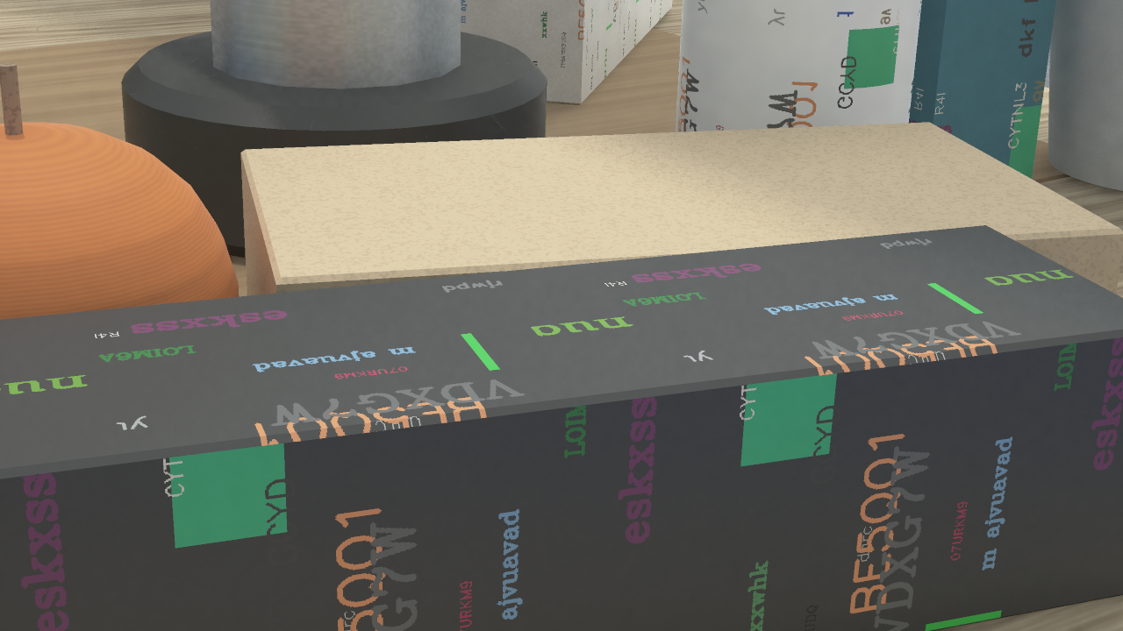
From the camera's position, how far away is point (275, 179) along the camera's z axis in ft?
0.92

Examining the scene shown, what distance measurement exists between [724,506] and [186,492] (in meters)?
0.07

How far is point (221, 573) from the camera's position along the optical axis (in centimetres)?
18.4

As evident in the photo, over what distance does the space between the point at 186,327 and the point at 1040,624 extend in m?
0.12

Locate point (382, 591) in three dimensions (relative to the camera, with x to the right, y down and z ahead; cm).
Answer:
(-2.1, 3.2, 19.2)

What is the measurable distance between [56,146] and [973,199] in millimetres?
151

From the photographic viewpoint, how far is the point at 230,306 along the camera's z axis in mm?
217

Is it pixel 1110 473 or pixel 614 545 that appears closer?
pixel 614 545

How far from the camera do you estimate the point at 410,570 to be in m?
0.19

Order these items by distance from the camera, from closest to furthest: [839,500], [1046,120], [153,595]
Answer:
[153,595]
[839,500]
[1046,120]

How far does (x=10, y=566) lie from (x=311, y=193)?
11.1 cm

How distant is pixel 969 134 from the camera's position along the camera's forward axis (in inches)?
16.10

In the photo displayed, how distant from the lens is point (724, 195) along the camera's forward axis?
0.914ft

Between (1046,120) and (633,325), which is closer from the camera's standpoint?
(633,325)

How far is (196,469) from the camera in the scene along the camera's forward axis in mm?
178

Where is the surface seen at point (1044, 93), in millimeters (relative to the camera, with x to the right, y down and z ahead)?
(158, -73, 532)

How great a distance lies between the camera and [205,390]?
191mm

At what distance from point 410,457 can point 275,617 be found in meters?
0.02

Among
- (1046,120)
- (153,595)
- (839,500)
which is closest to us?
(153,595)

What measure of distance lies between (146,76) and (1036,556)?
0.23 metres

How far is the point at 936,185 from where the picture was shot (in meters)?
0.29

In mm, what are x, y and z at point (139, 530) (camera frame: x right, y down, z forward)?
(-46, 24, 178)

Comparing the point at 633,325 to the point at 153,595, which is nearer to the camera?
the point at 153,595
